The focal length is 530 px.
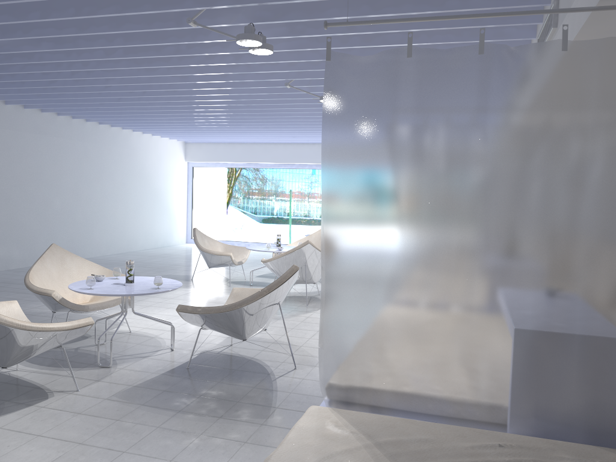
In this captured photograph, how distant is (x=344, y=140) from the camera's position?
222cm

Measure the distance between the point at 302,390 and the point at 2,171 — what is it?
21.5ft

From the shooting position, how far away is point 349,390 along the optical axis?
2247 millimetres

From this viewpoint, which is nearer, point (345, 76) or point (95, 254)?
point (345, 76)

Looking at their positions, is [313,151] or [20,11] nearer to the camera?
[20,11]

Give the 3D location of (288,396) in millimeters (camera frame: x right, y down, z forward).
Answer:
(-122, 1034, 3327)

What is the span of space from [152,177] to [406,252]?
33.7 feet

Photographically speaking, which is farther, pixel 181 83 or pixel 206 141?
pixel 206 141

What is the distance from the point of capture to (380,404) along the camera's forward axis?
2249 millimetres

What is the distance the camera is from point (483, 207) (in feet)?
6.89

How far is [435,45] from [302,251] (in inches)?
105

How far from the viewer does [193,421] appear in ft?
9.59

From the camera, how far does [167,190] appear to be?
12.2 meters

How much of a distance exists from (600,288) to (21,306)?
5489 millimetres

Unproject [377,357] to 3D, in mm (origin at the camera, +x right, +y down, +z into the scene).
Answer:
(292, 532, 2239)

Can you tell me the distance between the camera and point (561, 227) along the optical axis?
2.01 metres

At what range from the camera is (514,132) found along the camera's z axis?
79.8 inches

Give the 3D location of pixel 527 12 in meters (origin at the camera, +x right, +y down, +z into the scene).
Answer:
(0.83, -0.82, 2.01)

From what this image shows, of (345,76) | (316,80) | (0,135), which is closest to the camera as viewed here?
(345,76)

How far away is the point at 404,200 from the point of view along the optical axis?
219 cm

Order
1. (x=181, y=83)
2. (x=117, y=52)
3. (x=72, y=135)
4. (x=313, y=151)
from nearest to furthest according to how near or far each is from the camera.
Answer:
(x=117, y=52), (x=181, y=83), (x=72, y=135), (x=313, y=151)

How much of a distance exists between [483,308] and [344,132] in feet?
2.99

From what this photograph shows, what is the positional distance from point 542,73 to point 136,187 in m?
10.1
